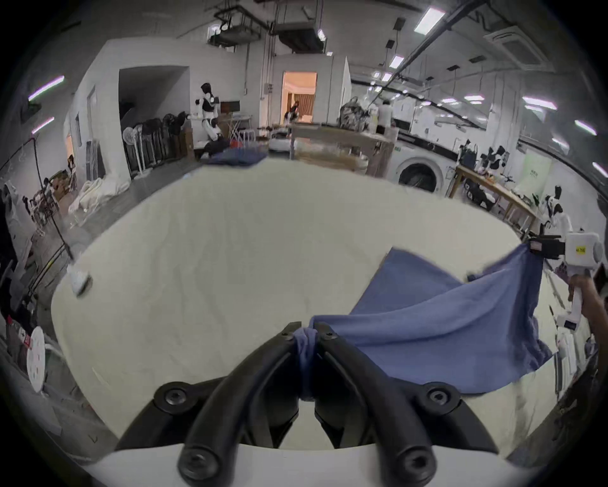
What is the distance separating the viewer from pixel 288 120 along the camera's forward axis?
2905mm

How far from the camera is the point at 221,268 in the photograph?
31.8 cm

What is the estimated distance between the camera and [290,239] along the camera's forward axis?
403 mm

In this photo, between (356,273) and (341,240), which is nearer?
(356,273)

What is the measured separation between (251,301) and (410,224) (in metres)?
0.524

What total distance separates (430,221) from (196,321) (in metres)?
0.747

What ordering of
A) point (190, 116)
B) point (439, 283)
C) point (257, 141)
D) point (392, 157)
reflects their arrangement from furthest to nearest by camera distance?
point (257, 141)
point (190, 116)
point (392, 157)
point (439, 283)

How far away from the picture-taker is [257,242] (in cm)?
38.3

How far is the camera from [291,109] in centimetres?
288.8

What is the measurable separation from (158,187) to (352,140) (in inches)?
105.86

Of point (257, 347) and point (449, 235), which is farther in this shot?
point (449, 235)

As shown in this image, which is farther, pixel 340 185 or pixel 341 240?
pixel 340 185

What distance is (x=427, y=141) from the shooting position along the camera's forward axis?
1.045 meters

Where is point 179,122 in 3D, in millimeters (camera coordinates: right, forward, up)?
(-2789, 2784, 2718)

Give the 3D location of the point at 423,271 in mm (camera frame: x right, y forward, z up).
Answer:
(278, 359, -65)

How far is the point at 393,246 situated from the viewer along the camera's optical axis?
0.427m

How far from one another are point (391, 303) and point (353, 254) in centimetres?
13.6

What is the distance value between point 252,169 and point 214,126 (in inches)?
126.54

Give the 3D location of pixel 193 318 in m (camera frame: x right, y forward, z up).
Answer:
(-0.175, 0.236, -0.117)

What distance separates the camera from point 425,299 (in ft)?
1.005

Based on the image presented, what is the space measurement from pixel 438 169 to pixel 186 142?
4953mm

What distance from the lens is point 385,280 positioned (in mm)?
337

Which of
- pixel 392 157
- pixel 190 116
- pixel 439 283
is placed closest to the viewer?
pixel 439 283
